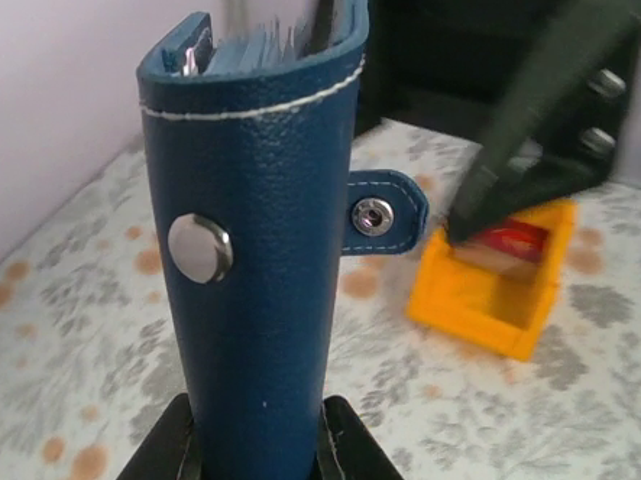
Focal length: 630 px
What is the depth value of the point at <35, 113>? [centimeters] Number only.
67.9

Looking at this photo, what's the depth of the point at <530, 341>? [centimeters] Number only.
60.7

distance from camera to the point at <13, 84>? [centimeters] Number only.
63.5

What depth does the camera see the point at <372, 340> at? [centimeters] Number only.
65.3

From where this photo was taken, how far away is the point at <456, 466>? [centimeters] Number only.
56.9

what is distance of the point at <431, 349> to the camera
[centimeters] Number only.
64.9

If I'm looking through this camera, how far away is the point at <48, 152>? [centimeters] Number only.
72.2

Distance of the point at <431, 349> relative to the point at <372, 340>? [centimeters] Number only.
5.9

